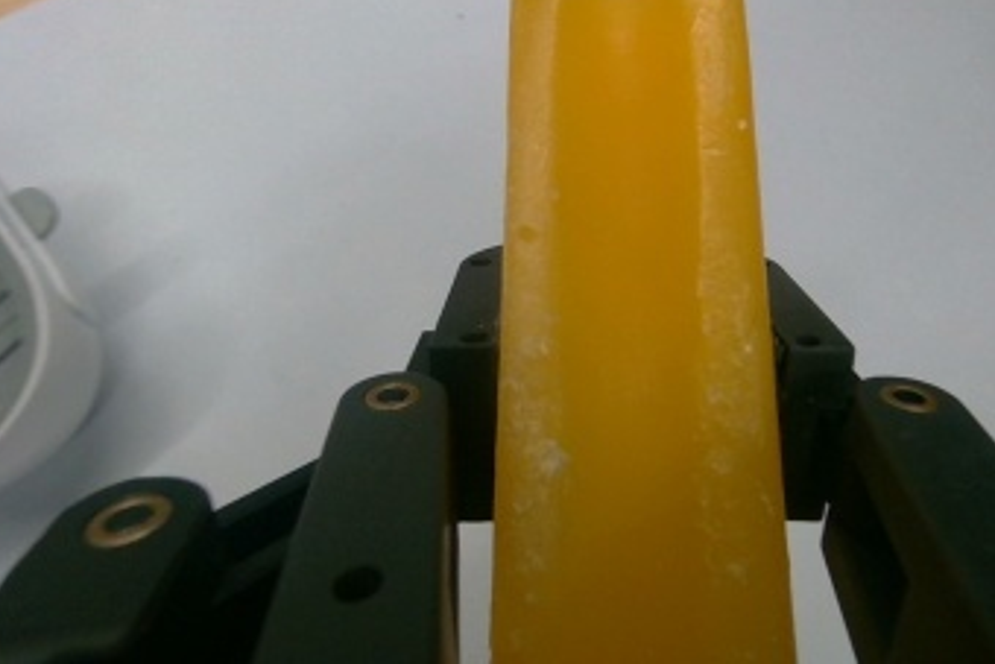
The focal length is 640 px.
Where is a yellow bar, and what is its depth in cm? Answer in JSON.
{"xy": [639, 501], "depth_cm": 7.0}
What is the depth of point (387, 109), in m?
0.276
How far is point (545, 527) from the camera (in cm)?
7.0
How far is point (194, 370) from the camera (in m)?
0.224
